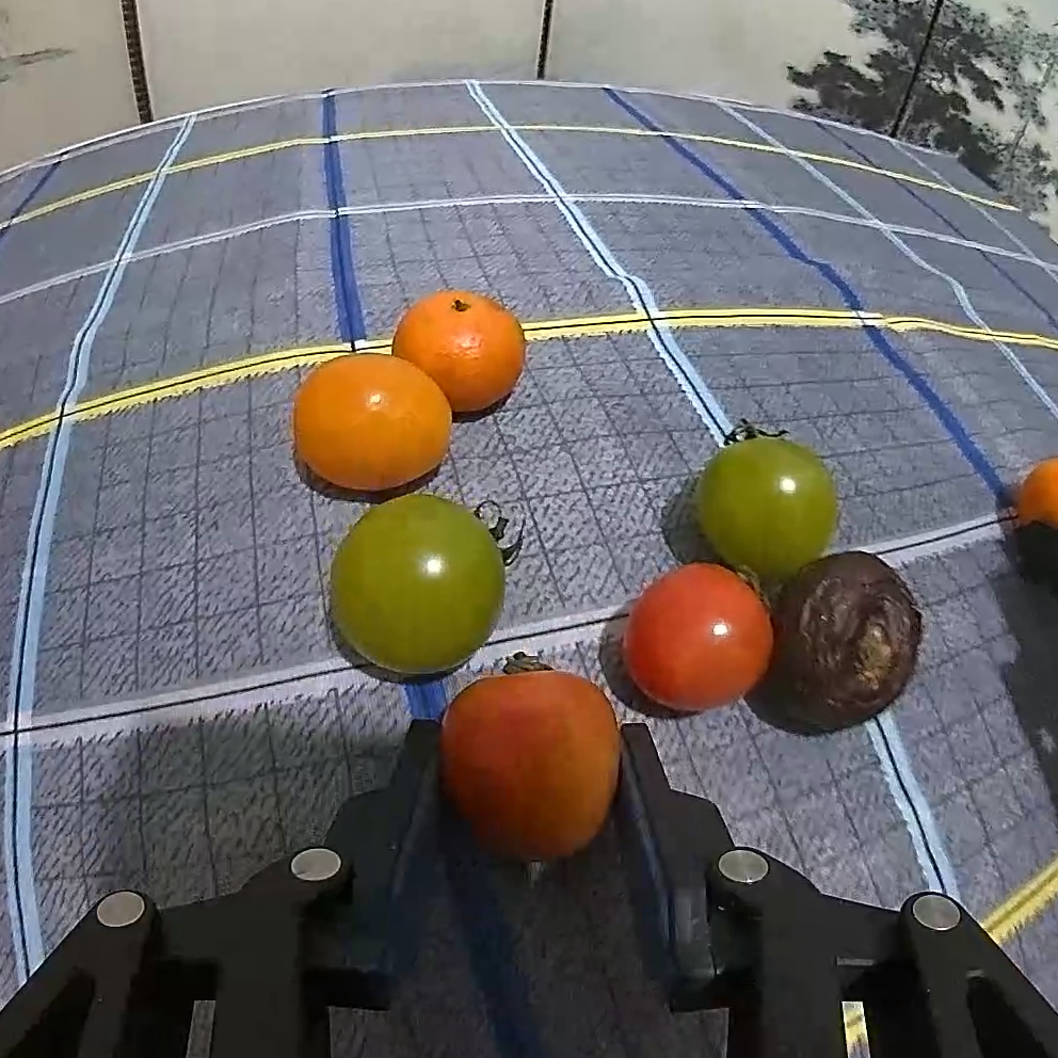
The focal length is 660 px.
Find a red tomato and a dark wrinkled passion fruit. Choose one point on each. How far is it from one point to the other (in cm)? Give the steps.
Red tomato: at (531, 768), depth: about 9.7 cm
Dark wrinkled passion fruit: at (849, 638), depth: about 12.5 cm
Difference across the image: about 6.9 cm
Depth difference = 12.5 - 9.7 = 2.8 cm
Straight-line distance = sqrt(difference across the image^2 + depth difference^2) = sqrt(6.9^2 + 2.8^2) = 7.4 cm
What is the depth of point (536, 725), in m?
0.100
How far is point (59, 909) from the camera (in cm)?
10.0
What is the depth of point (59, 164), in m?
0.309
